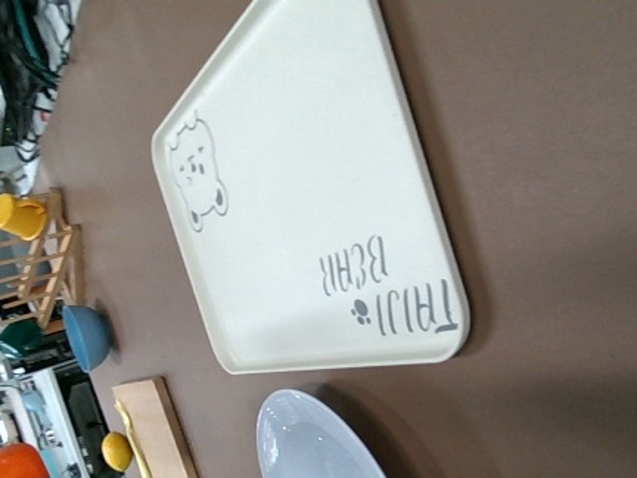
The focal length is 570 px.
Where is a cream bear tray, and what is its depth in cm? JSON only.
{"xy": [291, 167], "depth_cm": 42.7}
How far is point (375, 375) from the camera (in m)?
0.422
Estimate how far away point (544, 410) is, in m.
0.305
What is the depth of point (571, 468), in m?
0.302
